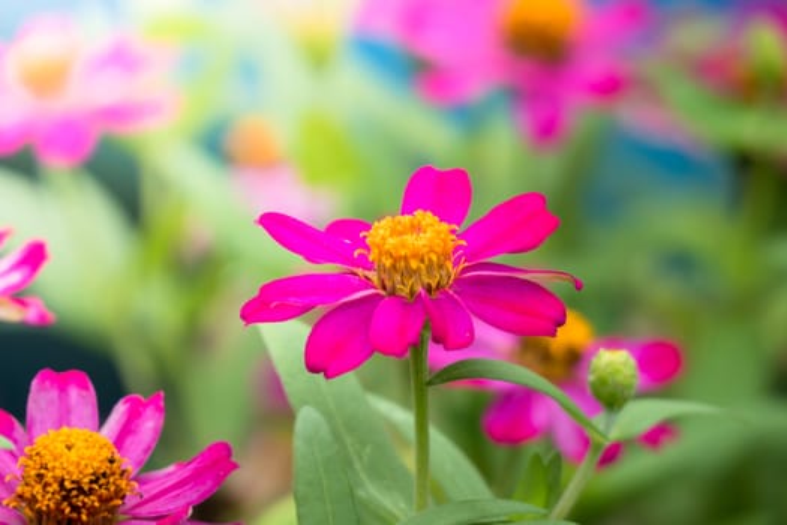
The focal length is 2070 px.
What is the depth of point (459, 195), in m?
0.363
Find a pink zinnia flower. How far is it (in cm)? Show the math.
Location: (411, 275)
Edges: (243, 305), (555, 227)
Span in the image = √((555 - 243)² + (305 - 227)²) = 322 px
True span ≈ 5.3 cm
Distance = focal length · true span / span in the image = 2070 · 5.3 / 322 = 34.1 cm
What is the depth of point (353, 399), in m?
0.364
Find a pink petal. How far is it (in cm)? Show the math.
Location: (302, 296)
Edges: (240, 311), (368, 281)
Span in the image = √((368 - 240)² + (311 - 281)²) = 131 px
True span ≈ 2.1 cm
Distance = focal length · true span / span in the image = 2070 · 2.1 / 131 = 33.2 cm
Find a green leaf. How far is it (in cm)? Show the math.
Location: (514, 378)
Edges: (448, 365), (606, 438)
Span in the image = √((606 - 448)² + (438 - 365)²) = 174 px
True span ≈ 2.8 cm
Distance = focal length · true span / span in the image = 2070 · 2.8 / 174 = 33.3 cm
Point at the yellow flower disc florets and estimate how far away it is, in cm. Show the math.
Location: (412, 254)
Edges: (366, 252), (453, 254)
Span in the image = √((453 - 366)² + (254 - 252)²) = 87 px
True span ≈ 1.5 cm
Distance = focal length · true span / span in the image = 2070 · 1.5 / 87 = 35.7 cm
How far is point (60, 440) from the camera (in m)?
0.343
